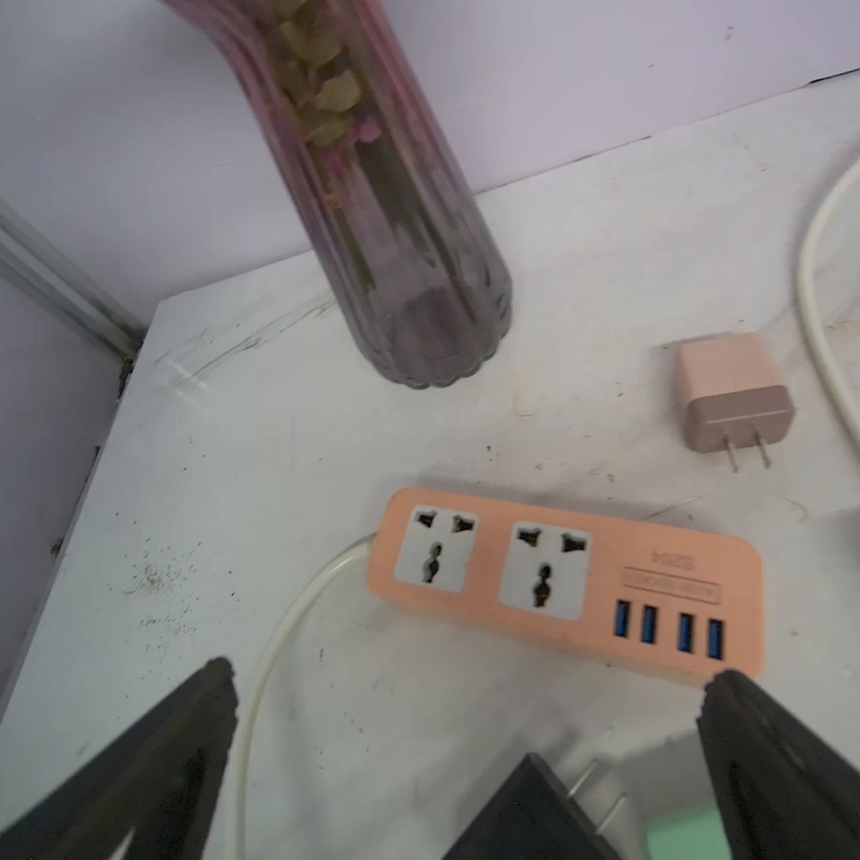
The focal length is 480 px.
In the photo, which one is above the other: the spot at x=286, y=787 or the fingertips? The fingertips.
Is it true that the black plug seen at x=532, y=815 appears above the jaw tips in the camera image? No.
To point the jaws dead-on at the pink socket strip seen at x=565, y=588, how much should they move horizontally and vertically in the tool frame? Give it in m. Right 0.036m and down 0.053m.
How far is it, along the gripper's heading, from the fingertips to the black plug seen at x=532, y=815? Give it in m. 0.027m.
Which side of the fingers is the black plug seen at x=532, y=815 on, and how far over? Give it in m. Right 0.019m.
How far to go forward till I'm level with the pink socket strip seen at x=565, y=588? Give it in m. 0.081m.
